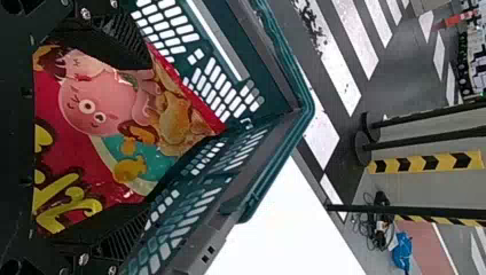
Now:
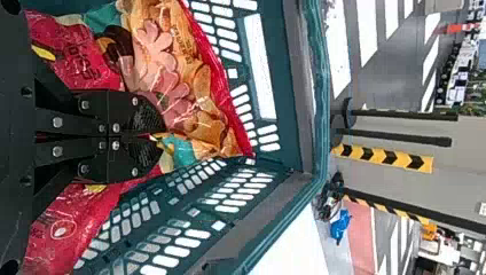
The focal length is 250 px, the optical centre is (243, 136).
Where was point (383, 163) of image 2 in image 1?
[425, 170]
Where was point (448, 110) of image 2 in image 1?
[478, 98]
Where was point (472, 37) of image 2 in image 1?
[476, 23]
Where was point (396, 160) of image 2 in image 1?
[438, 164]
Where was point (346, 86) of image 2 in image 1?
[359, 102]
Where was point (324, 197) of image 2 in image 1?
[373, 222]
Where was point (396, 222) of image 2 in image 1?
[470, 236]
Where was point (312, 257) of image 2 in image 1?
out of view
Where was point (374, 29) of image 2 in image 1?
[368, 43]
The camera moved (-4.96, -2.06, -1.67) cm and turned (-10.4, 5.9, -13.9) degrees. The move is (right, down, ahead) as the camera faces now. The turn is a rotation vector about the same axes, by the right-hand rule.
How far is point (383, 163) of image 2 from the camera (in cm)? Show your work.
Same point in image 1: (425, 170)
Lens distortion: small
Corrected for the turn = (425, 170) rotated by (10.4, -5.9, 13.9) degrees = (378, 160)
Disparity in x = 378 - 383 = -5 px, too small to triangulate
Depth by eye: about 215.1 cm
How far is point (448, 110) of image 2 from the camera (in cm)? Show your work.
Same point in image 1: (478, 98)
Lens distortion: small
Corrected for the turn = (478, 98) rotated by (10.4, -5.9, 13.9) degrees = (446, 108)
Disparity in x = 446 - 448 = -2 px, too small to triangulate
Depth by eye: about 717.4 cm
